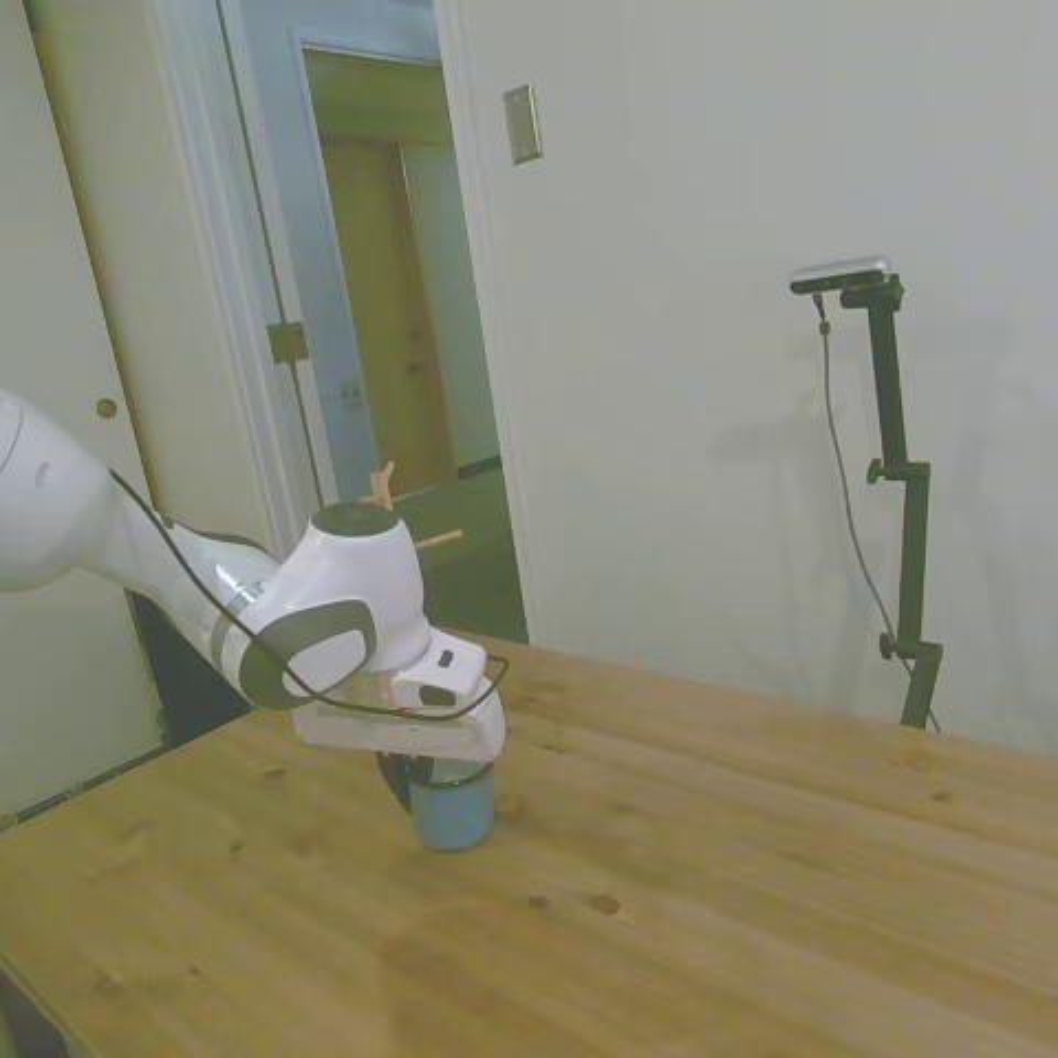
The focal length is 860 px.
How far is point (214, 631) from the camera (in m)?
0.658
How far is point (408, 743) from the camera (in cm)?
80.1
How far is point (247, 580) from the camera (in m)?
0.678
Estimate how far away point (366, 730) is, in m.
0.803
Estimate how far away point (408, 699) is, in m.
0.743
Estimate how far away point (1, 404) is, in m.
0.471
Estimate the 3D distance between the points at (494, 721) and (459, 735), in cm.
3.6
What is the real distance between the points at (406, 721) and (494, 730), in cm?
8.3
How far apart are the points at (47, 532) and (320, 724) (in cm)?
37.7
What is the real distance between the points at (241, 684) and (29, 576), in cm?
18.1
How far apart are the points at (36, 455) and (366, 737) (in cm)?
42.0
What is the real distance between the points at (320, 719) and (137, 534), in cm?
25.5
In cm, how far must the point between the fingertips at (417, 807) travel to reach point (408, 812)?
1.4
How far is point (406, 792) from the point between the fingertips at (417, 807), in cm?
3.7
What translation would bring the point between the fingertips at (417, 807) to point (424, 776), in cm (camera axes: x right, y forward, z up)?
1.4, -4.4, 4.4
